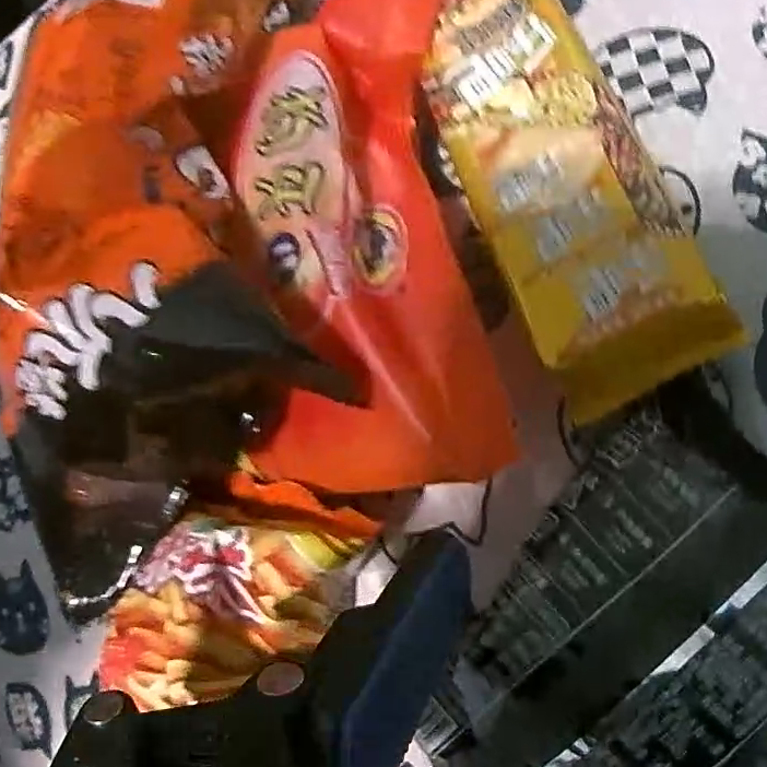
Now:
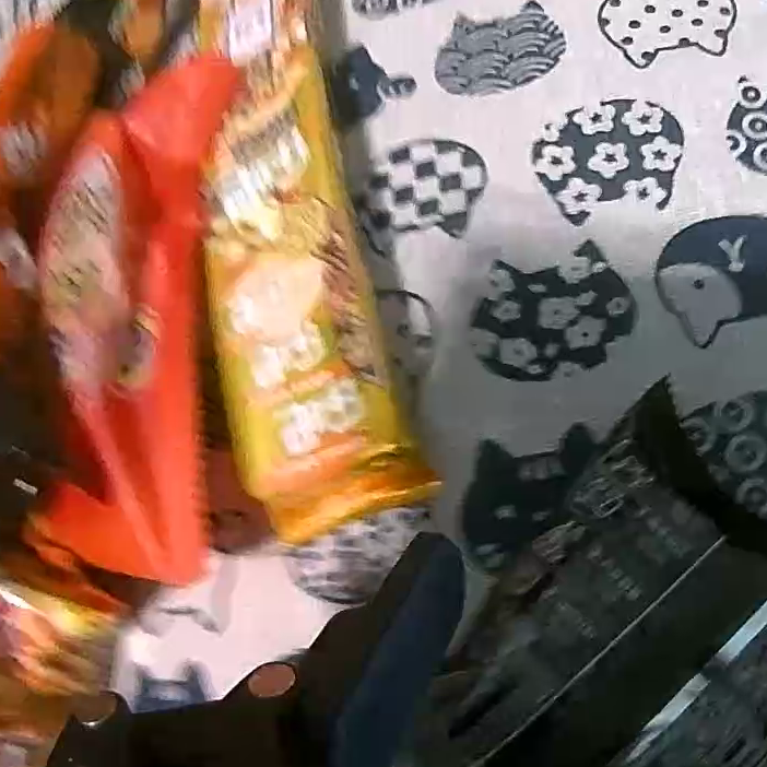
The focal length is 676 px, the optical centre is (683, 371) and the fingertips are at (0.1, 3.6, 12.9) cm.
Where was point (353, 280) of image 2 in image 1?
[634, 143]
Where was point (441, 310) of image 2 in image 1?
[698, 180]
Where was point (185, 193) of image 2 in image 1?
[405, 91]
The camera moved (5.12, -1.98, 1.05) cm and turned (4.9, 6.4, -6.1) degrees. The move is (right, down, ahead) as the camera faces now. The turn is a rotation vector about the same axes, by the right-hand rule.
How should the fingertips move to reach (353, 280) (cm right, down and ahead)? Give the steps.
Match in image 1: (634, 143)
Lens distortion: too large to triangulate
Depth ~ 13.6 cm
Right of the camera ~ -7.3 cm
Down from the camera ~ -2.0 cm
From the fingertips = (right, down, depth) - fingertips = (-7.3, -2.0, 13.6) - (0.1, 3.6, 12.9) = (-7.4, -5.6, 0.7) cm
If I closed now, would that point be between the fingertips? no
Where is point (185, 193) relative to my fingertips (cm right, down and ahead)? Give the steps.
Match in image 1: (405, 91)
Lens distortion: too large to triangulate
Depth ~ 14.0 cm
Right of the camera ~ -13.4 cm
Down from the camera ~ -4.8 cm
From the fingertips = (right, down, depth) - fingertips = (-13.4, -4.8, 14.0) - (0.1, 3.6, 12.9) = (-13.5, -8.4, 1.1) cm
If I closed now, would that point be between the fingertips? no
